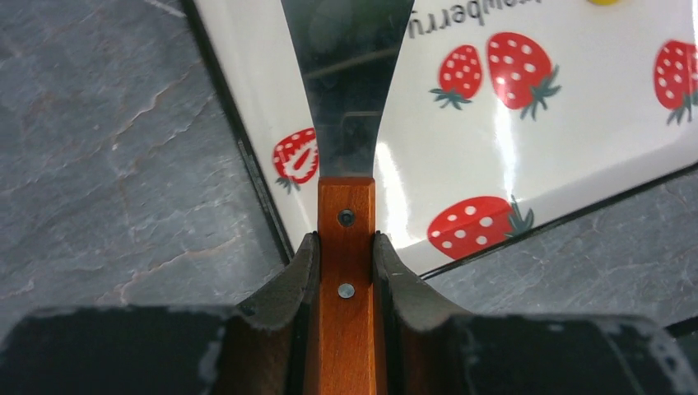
0.06m — is pixel (403, 283) closer than that to the camera?
Answer:
no
The scraper at (346, 214) closer than 0.17m to the lens?
Answer:
yes
Where along the depth axis is pixel (264, 379), counting from the camera? Tell me briefly.
Answer:
Roughly 0.056m from the viewpoint.
Could you estimate how far pixel (478, 130) is from the camera? Tell me briefly.
Answer:
Around 0.249m.
Give the depth of pixel (94, 197) relative to the camera. Tell me briefly.
Answer:
I'd estimate 0.214m.
